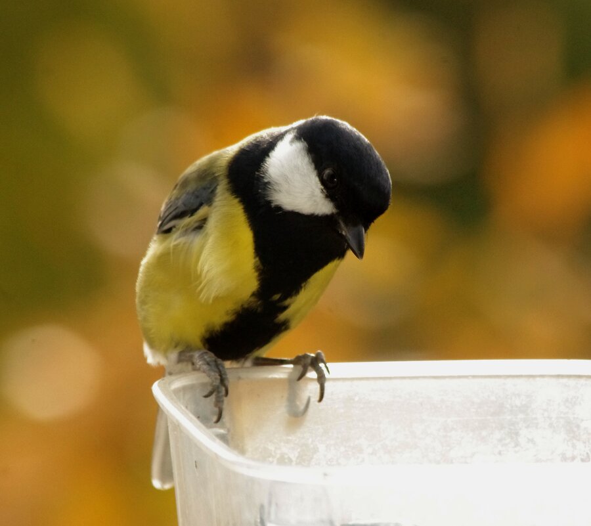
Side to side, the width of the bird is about 0.054 meters.
